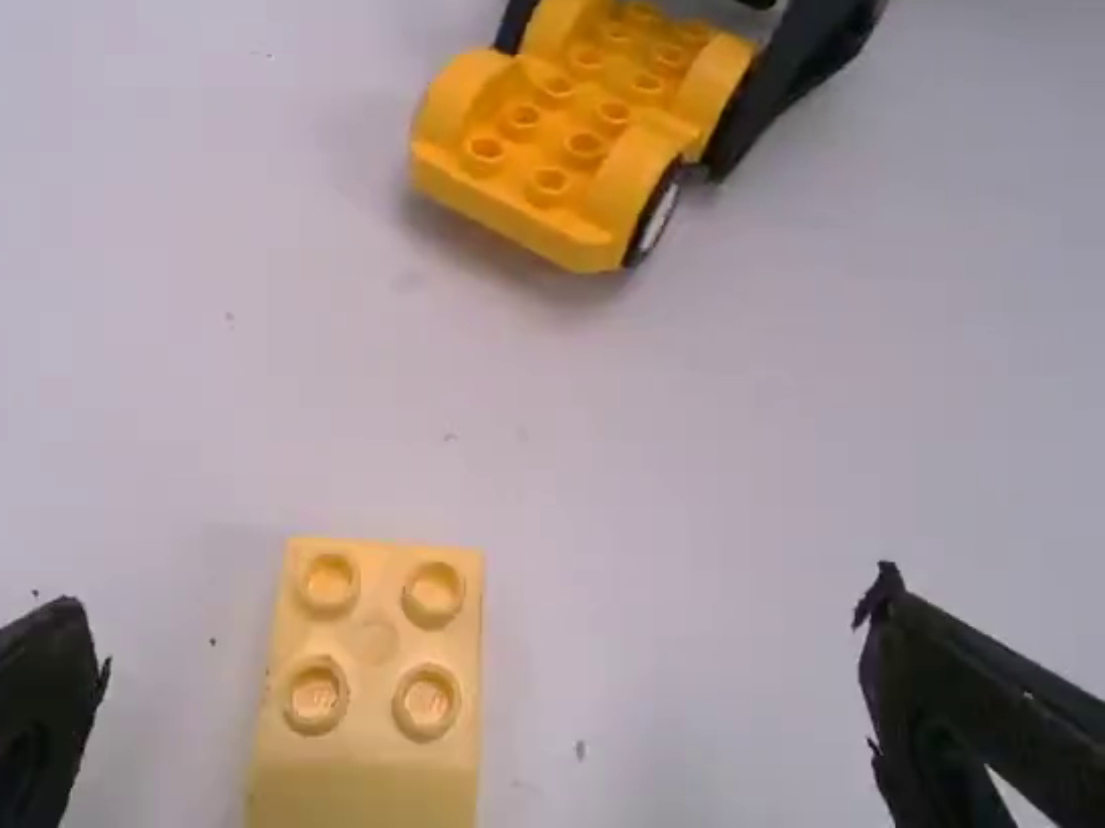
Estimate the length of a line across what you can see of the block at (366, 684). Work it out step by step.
Real size ≈ 3.1 cm
Edge pixels: (266, 681), (481, 688)
Apparent size = √((481 - 266)² + (688 - 681)²) = 215 px
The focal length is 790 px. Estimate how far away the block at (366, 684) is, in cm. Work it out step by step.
Depth = focal length × real size / apparent size = 790 × 3.1 / 215 = 11.4 cm
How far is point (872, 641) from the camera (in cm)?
9.4
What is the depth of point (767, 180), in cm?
22.1
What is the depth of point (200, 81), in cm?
21.2
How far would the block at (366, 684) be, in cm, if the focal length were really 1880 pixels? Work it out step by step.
Depth = focal length × real size / apparent size = 1880 × 3.1 / 215 = 27.1 cm
